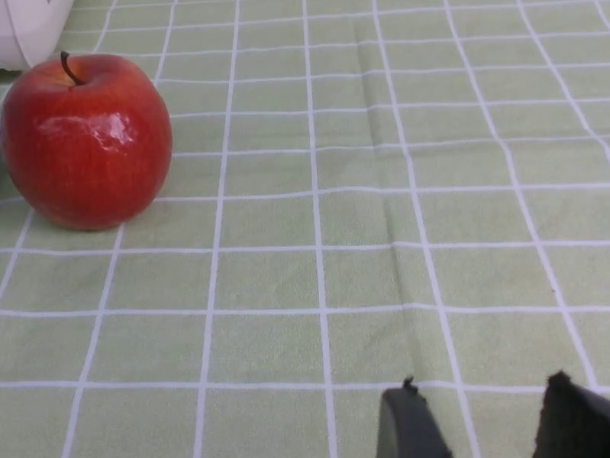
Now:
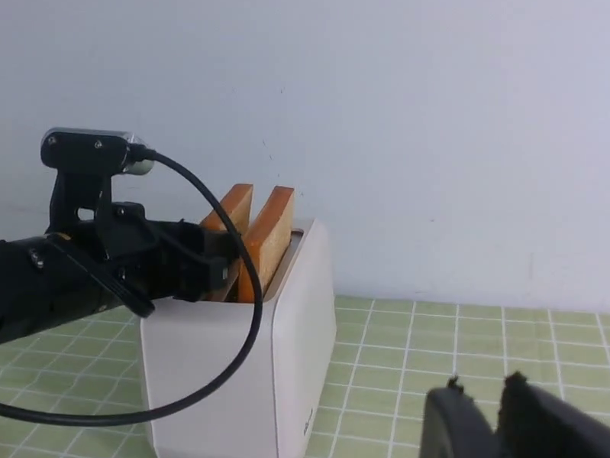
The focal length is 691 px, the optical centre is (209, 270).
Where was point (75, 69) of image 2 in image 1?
out of view
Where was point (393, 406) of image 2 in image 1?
out of view
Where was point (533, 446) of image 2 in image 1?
on the gripper
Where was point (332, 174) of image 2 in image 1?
out of view
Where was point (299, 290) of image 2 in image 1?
out of view
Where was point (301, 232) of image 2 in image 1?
out of view
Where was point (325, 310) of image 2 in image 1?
out of view
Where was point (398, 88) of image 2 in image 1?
out of view
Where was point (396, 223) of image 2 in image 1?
out of view
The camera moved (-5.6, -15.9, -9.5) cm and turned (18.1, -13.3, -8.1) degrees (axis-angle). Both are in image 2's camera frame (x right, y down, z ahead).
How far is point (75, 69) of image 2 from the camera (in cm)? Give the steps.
In image 1: out of view, so can't triangulate
Depth by eye ≈ 88.7 cm
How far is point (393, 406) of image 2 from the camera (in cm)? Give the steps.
In image 1: out of view, so can't triangulate
Depth by eye ≈ 66.0 cm
